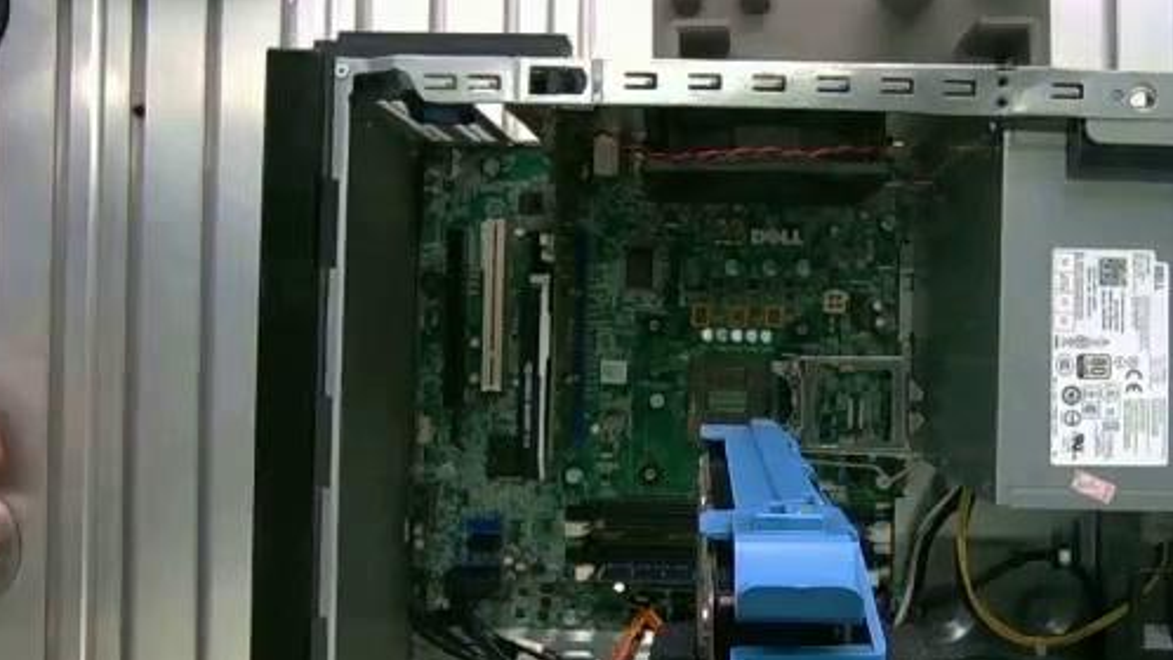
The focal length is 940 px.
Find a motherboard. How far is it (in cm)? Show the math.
Location: (601, 314)
Edge pixels: (419, 376), (906, 397)
Size in pixels = √((906 − 419)² + (397 − 376)²) = 487 px
Actual size ≈ 24.4 cm
Distance = focal length × actual size / size in pixels = 940 × 24.4 / 487 = 47.1 cm
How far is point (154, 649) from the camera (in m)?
0.49
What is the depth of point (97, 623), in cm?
49.2
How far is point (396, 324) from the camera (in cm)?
43.4
